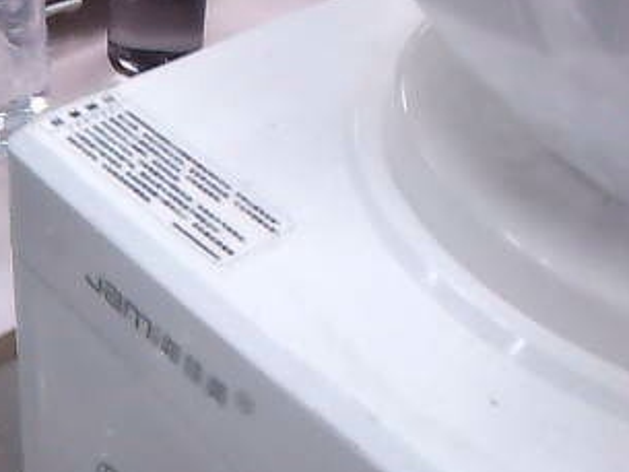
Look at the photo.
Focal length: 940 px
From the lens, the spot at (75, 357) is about 28.7 centimeters away.
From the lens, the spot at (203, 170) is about 26.8 centimeters away.
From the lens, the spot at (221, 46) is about 31.9 centimeters away.
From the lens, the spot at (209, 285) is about 23.5 centimeters away.
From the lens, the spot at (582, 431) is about 21.6 centimeters away.
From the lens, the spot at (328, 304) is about 23.6 centimeters away.
